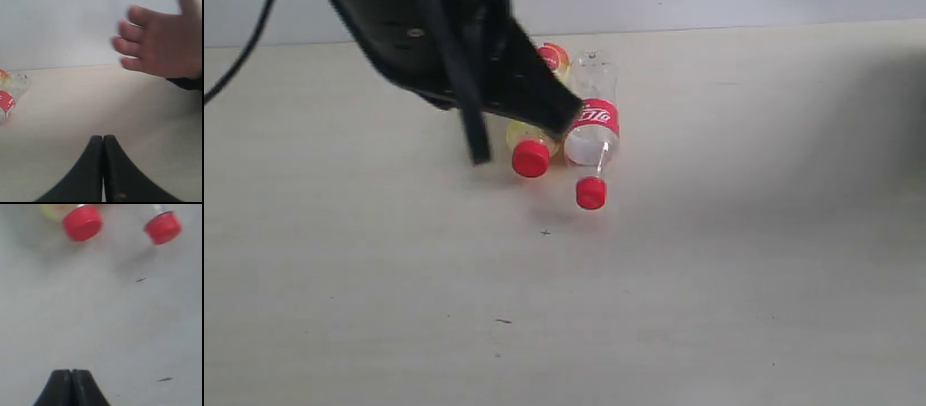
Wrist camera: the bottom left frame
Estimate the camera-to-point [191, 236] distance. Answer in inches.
13.9 in

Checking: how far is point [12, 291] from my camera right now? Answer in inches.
15.7 in

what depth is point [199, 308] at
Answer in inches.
13.5 in

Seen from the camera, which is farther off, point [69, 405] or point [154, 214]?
point [154, 214]

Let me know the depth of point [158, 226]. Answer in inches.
12.6 in

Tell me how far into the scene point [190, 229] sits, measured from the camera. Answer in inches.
14.0 in

